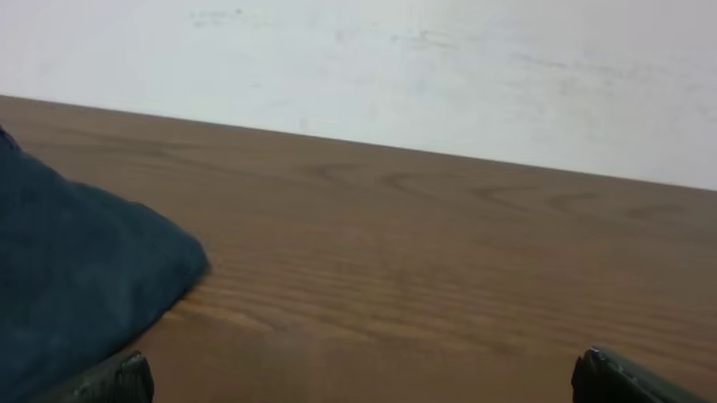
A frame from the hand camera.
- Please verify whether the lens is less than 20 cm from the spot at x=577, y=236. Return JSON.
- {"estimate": false}
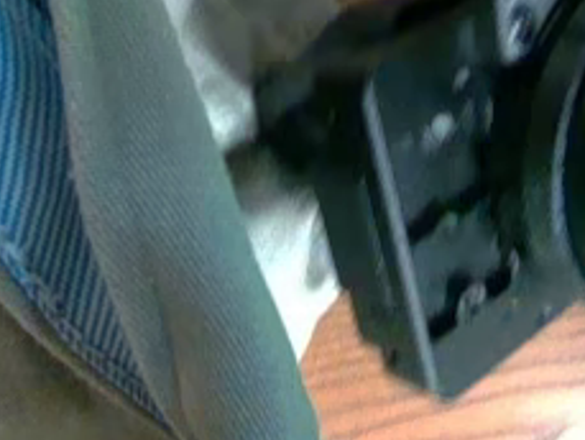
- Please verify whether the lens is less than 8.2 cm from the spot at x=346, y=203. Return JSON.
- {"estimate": false}
